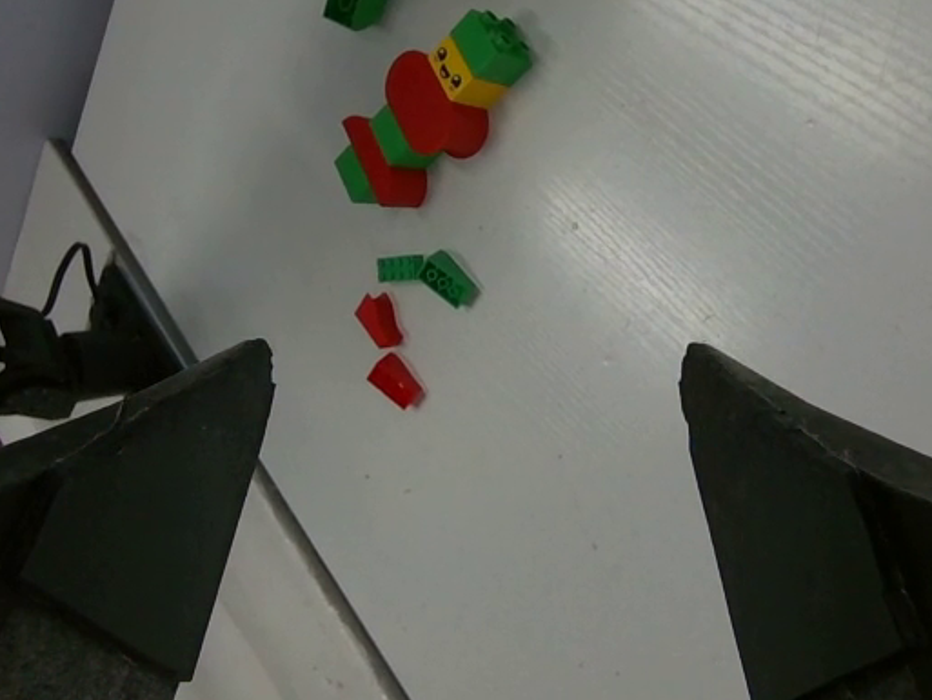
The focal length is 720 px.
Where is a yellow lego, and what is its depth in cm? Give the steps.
Location: (462, 86)
Opposite edges: (433, 53), (491, 103)
Size in pixels = √((491 - 433)² + (103 - 53)²) = 77 px
Actual size ≈ 4.1 cm
Depth = focal length × actual size / size in pixels = 720 × 4.1 / 77 = 38.3 cm
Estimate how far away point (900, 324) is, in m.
0.284
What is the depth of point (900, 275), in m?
0.283
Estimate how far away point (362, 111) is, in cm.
47.2
